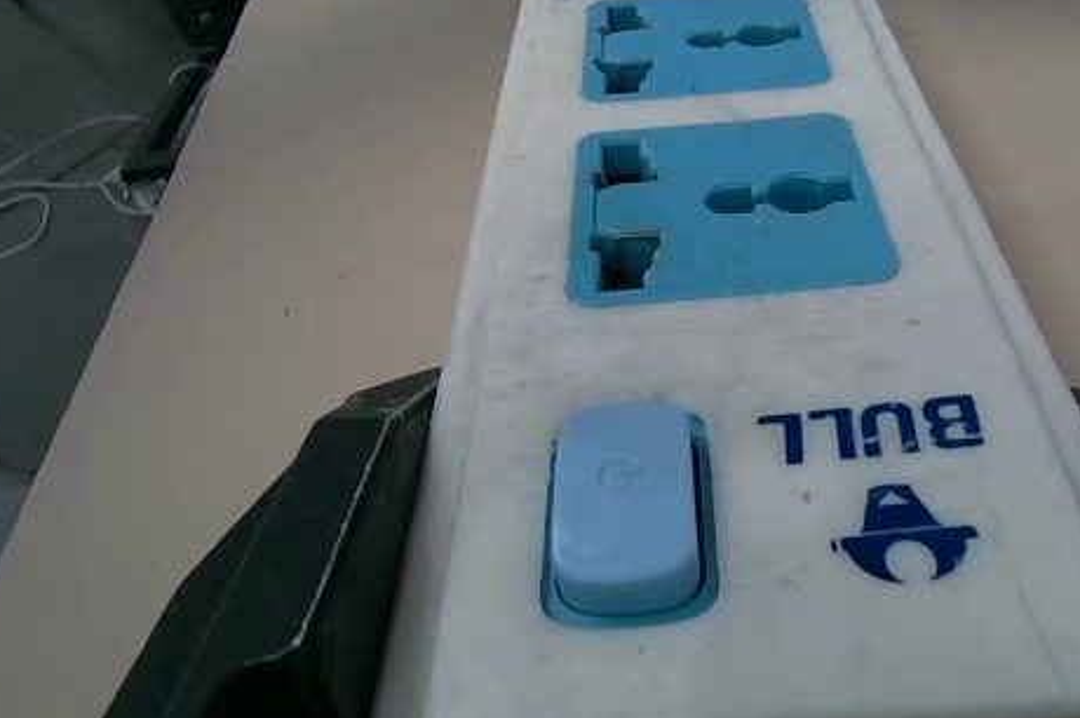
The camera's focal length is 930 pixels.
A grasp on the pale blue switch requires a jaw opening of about 1.0 cm.
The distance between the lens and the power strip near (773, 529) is 6.8 cm.
